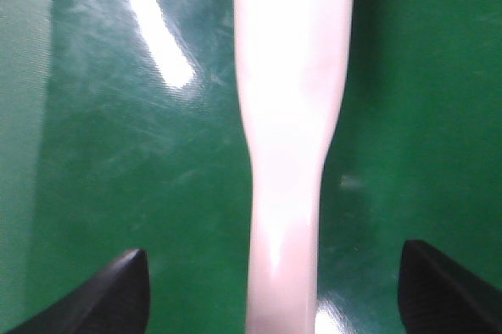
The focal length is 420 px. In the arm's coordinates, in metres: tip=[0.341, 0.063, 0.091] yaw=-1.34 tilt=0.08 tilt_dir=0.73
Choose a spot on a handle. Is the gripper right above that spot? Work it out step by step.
Handle: at (283, 192)
Going straight down, the gripper lands at: (274, 244)
Gap right in the image ≈ 0.003 m
Gap up in the image ≈ 0.016 m
Image right, in the arm's axes = (cos(yaw), sin(yaw)) = (cos(-1.34), sin(-1.34)) = (0.229, -0.973)
Image up, in the arm's axes = (-sin(yaw), cos(yaw)) = (0.973, 0.229)
Move = gap right × image right + gap up × image up = 0.003 × (0.229, -0.973) + 0.016 × (0.973, 0.229) = (0.016, 0.001) m
New position = tip + move = (0.341, 0.063) + (0.016, 0.001) = (0.357, 0.064) m
Length of the move = √(0.016² + 0.001²) = 0.016 m
Lined up (within 0.02 m)? 0.016 < 0.02, so yes
